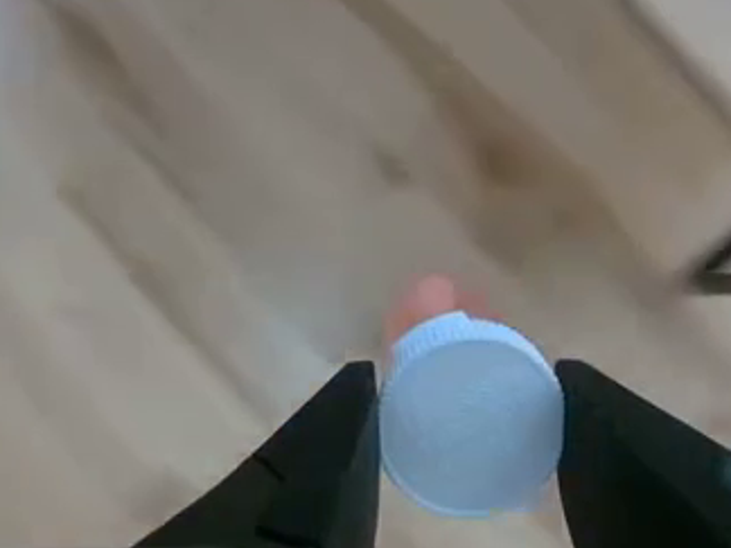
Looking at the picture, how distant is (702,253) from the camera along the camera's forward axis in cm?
33.3

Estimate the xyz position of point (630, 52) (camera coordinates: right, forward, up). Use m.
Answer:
(0.126, 0.338, 0.104)

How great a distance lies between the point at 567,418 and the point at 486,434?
11mm

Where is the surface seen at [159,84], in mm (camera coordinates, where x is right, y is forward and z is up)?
(-98, 357, 90)

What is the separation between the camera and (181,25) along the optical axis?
35.7 cm

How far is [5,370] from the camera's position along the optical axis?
35.9 cm

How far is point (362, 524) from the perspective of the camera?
81 mm

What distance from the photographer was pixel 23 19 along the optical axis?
364mm

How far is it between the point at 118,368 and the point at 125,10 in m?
0.172

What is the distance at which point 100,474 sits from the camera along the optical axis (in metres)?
0.354

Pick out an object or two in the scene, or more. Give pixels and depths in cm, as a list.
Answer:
- white cap [465, 413]: 9.8 cm

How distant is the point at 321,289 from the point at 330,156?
0.063 metres

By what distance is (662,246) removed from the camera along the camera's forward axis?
1.097 feet

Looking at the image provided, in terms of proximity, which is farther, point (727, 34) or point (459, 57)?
point (459, 57)

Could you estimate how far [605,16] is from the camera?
340 millimetres

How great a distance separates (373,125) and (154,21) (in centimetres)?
11.7

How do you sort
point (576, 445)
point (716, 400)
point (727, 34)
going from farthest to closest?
point (716, 400)
point (727, 34)
point (576, 445)
